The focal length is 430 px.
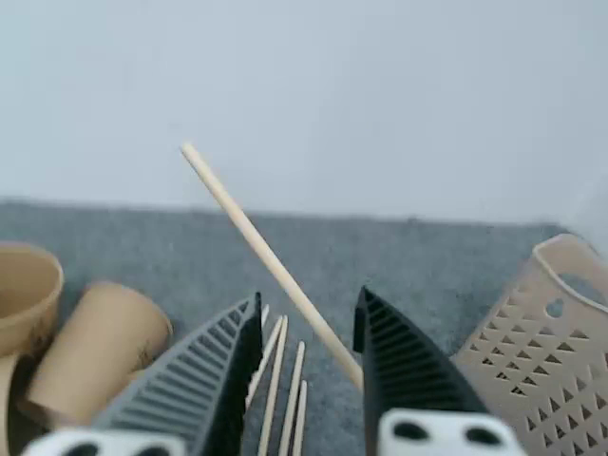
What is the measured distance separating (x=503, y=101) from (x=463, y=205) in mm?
177

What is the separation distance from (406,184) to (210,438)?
1.942ft

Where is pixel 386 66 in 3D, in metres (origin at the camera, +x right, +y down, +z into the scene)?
(0.100, -0.193, 0.509)

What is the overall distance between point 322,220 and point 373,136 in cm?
13.1

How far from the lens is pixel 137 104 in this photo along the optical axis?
0.484 m

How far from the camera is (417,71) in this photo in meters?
0.520

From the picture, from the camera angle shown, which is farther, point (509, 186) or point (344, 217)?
point (509, 186)

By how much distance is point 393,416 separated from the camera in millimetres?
74

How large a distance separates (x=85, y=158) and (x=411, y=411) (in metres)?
0.522

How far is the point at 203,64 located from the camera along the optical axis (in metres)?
0.471

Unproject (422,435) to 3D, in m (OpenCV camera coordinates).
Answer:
(0.020, 0.035, 0.073)

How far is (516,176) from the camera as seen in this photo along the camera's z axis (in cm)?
67.2

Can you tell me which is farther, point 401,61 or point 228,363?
point 401,61

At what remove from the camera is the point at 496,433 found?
0.071m

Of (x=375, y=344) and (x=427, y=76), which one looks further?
(x=427, y=76)

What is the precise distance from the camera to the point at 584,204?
2.432 ft

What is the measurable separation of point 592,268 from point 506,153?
0.314 metres

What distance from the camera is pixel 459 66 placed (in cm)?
52.6

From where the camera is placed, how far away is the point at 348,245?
0.545 metres

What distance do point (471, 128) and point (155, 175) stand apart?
1.399 feet

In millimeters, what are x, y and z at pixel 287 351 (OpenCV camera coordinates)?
(-13, 109, 384)

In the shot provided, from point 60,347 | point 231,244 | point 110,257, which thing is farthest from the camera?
point 231,244

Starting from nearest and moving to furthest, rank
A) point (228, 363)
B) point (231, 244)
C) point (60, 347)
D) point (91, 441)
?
point (91, 441)
point (228, 363)
point (60, 347)
point (231, 244)
